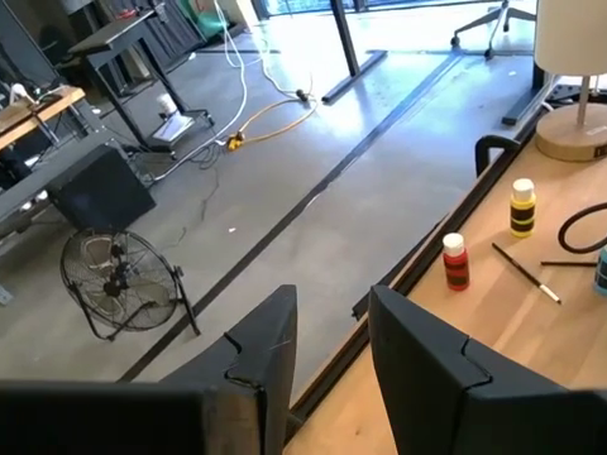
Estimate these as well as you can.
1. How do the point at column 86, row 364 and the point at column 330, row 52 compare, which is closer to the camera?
point at column 86, row 364
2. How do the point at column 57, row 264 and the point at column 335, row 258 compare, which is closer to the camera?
point at column 335, row 258
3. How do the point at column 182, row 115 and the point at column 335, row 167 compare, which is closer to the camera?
point at column 335, row 167
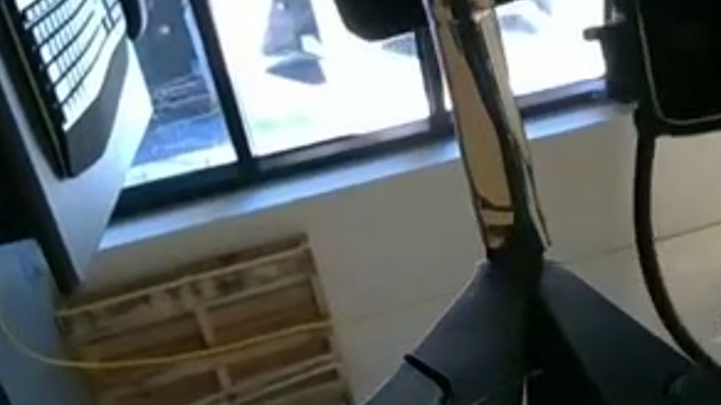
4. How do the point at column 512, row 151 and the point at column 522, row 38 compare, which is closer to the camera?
point at column 512, row 151
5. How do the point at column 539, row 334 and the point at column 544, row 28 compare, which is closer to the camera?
point at column 539, row 334
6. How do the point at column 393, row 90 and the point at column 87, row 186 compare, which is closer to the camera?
point at column 87, row 186
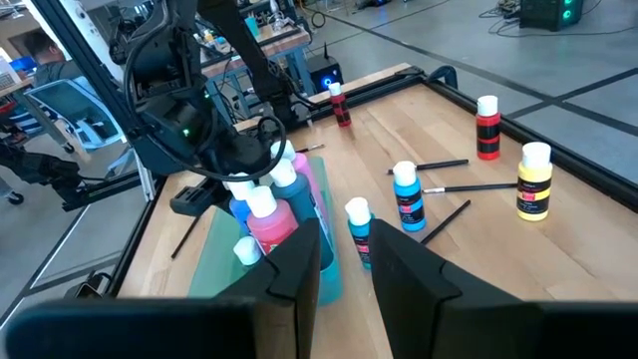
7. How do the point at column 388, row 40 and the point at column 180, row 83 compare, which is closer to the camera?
point at column 180, row 83
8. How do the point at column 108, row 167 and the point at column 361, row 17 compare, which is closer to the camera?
point at column 108, row 167
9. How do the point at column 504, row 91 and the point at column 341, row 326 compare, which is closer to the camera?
point at column 341, row 326
